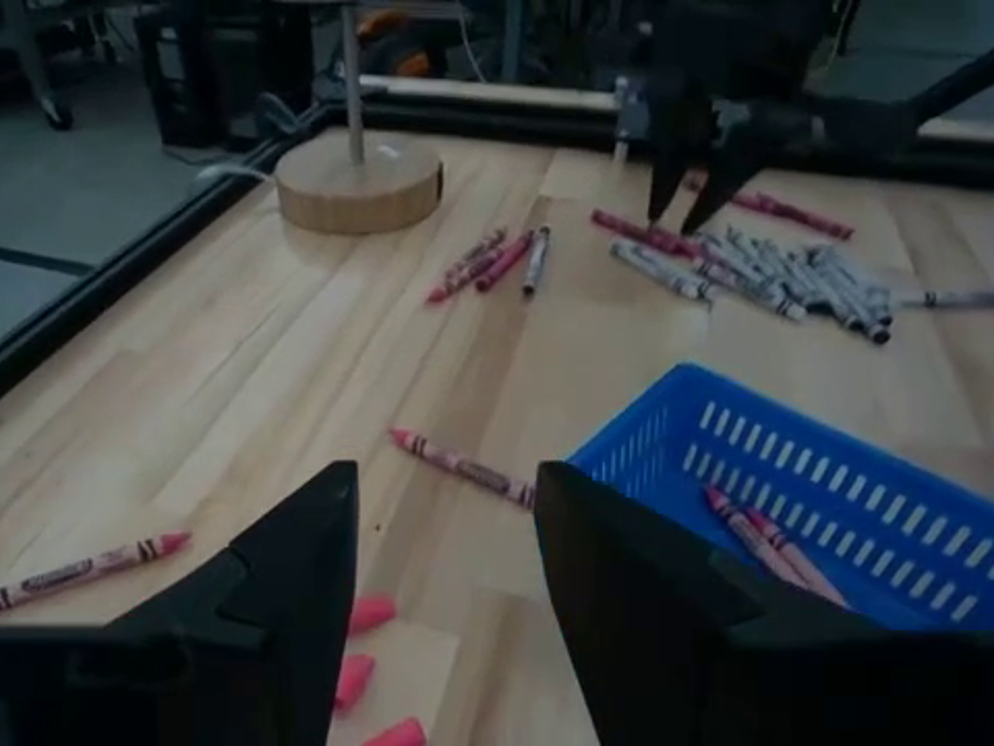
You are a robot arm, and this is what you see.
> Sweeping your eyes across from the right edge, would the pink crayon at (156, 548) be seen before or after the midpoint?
after
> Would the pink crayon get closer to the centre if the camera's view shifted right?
no
